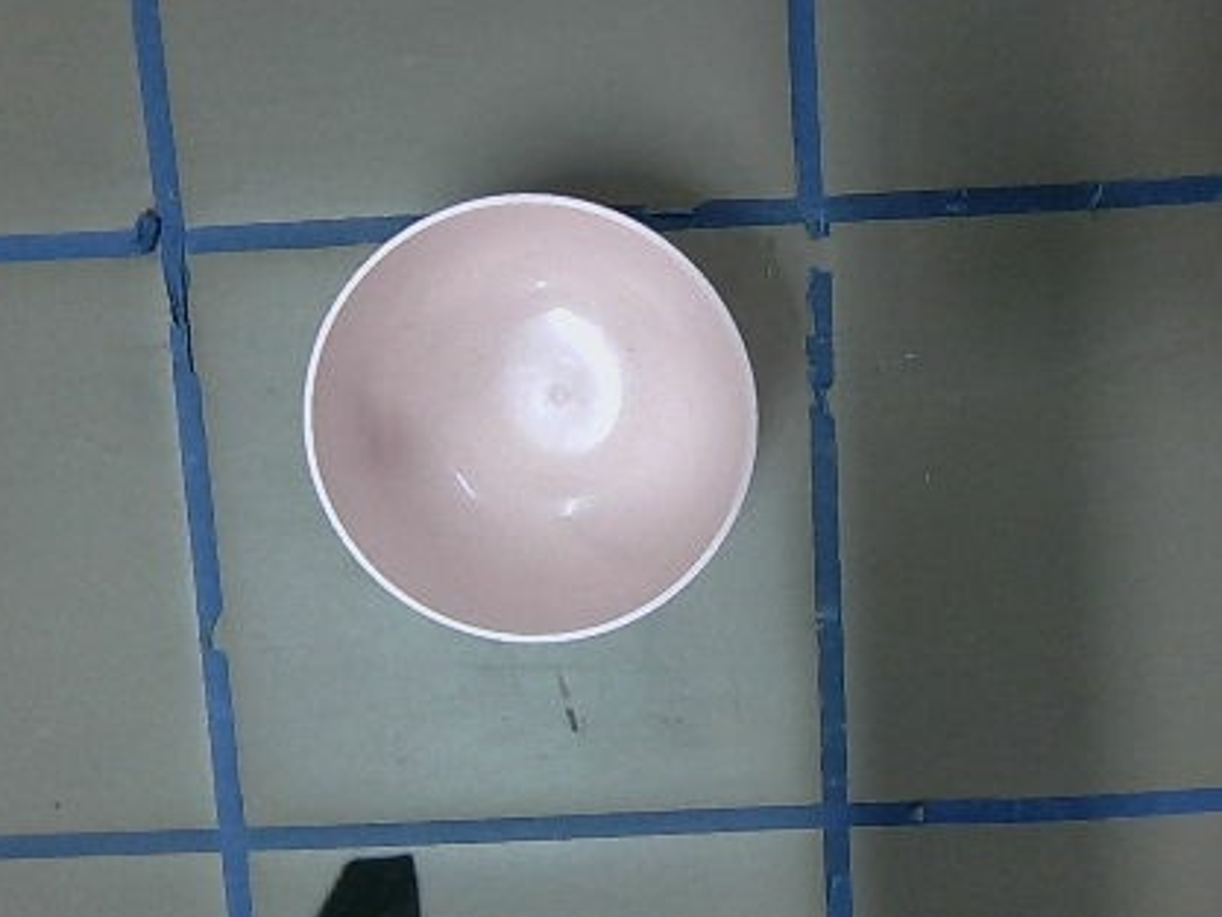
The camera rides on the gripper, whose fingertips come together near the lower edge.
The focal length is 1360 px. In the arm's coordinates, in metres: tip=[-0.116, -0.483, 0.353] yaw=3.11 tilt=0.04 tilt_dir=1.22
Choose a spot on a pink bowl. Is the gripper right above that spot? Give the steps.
Pink bowl: at (531, 396)
Where the gripper would land: (764, 421)
Offset right in the picture: about -0.086 m
Offset up in the picture: about 0.010 m
Picture right, in the arm's axes = (cos(yaw), sin(yaw)) = (cos(3.11), sin(3.11)) = (-1.000, 0.032)
Picture up, in the arm's axes = (-sin(yaw), cos(yaw)) = (-0.032, -1.000)
Move = offset right * picture right + offset up * picture up = -0.086 * (-1.000, 0.032) + 0.010 * (-0.032, -1.000) = (0.086, -0.013) m
New position = tip + move = (-0.116, -0.483) + (0.086, -0.013) = (-0.030, -0.496) m
Distance to move = sqrt(0.086^2 + (-0.013)^2) = 0.087 m
Lined up (within 0.02 m)? 0.087 >= 0.02, so no
